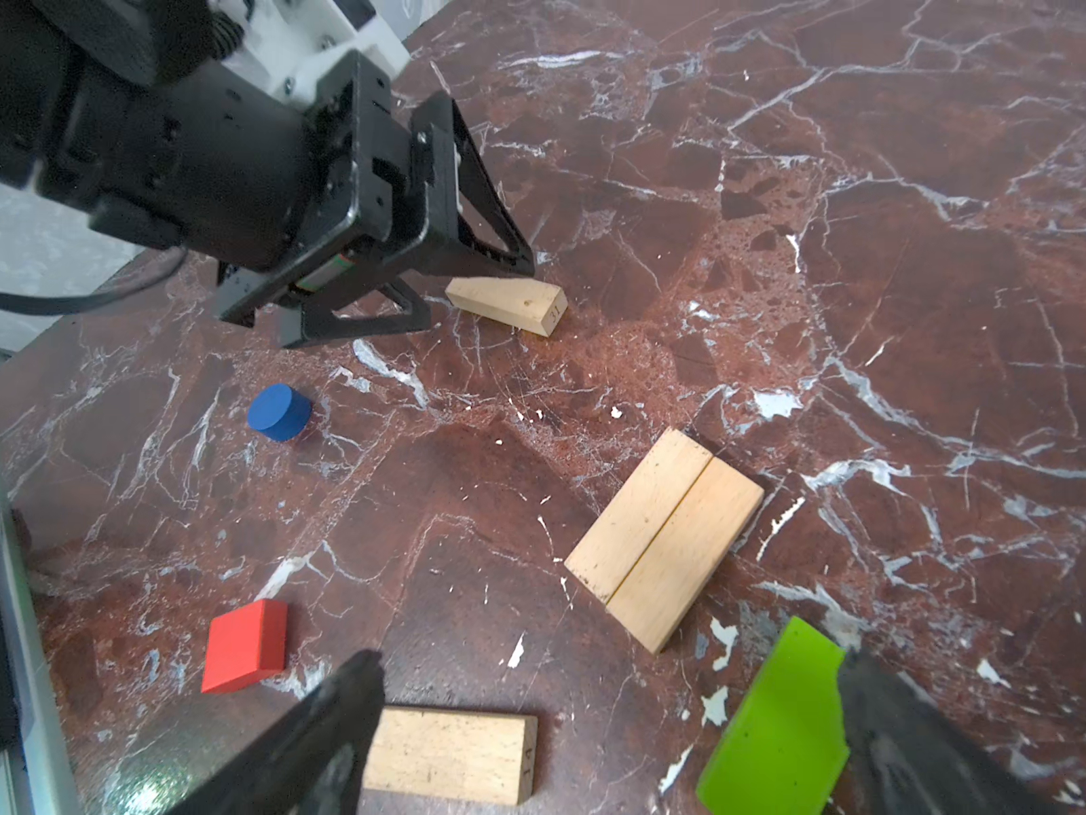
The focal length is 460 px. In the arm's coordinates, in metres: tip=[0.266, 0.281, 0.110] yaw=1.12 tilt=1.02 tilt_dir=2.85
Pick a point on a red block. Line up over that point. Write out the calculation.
Red block: at (245, 640)
Spot straight below the gripper: (663, 684)
Error right in the image ≈ -0.191 m
Error up in the image ≈ 0.018 m
Image right, in the arm's axes = (cos(yaw), sin(yaw)) = (cos(1.12), sin(1.12)) = (0.436, 0.900)
Image up, in the arm's axes = (-sin(yaw), cos(yaw)) = (-0.900, 0.436)
Move = error right × image right + error up × image up = -0.191 × (0.436, 0.900) + 0.018 × (-0.900, 0.436) = (-0.099, -0.164) m
Goal = tip + move = (0.266, 0.281) + (-0.099, -0.164) = (0.167, 0.117) m
Distance to move = √((-0.099)² + (-0.164)²) = 0.192 m
Lined up before the move (within 0.02 m)? 0.192 ≥ 0.02, so no
